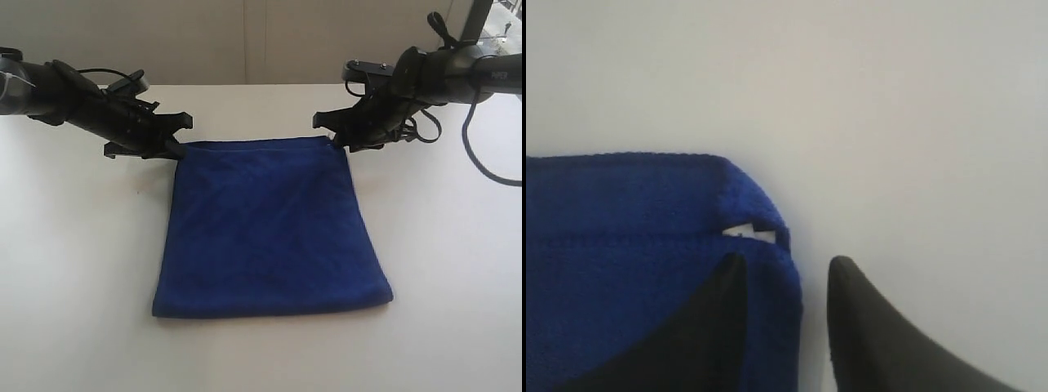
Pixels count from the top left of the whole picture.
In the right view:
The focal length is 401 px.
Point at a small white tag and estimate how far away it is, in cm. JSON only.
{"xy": [750, 234], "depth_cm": 13.7}
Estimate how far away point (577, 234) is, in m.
0.15
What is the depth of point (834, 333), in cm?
10.3
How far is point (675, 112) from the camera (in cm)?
16.2
